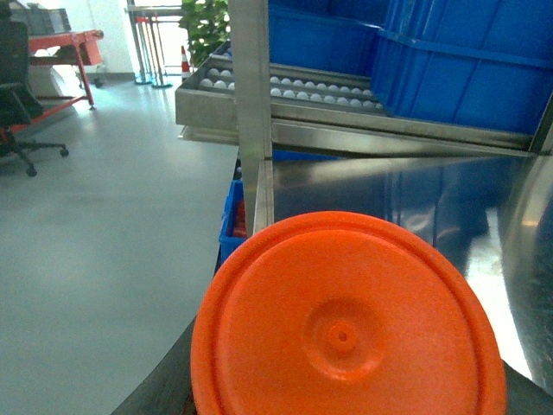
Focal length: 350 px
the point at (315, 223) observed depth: 6.9 cm.
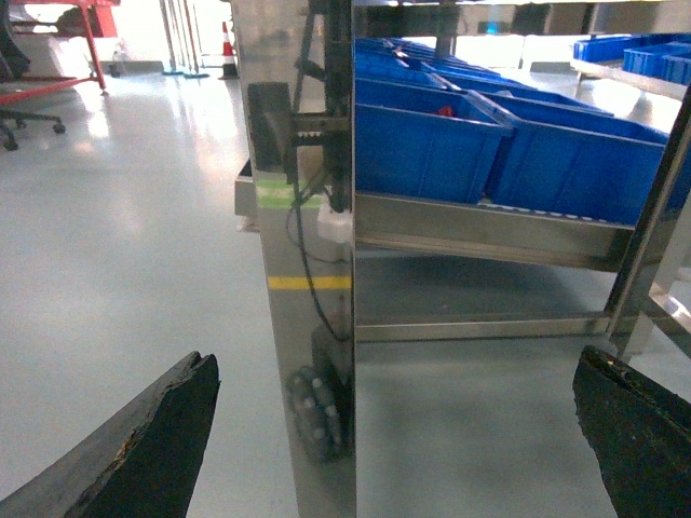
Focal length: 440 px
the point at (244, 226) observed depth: 86.7 cm.
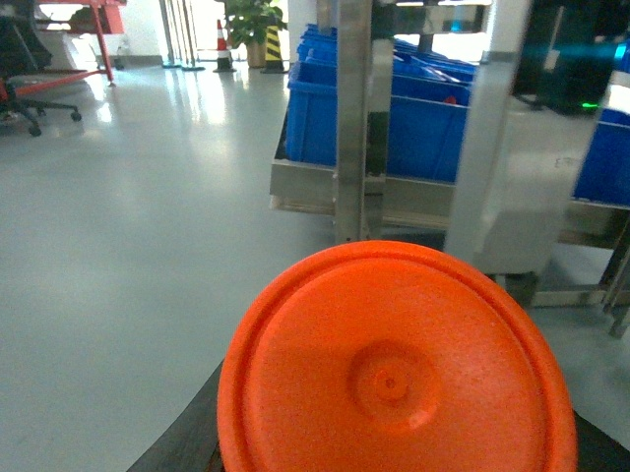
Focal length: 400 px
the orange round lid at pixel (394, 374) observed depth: 6.3 cm.
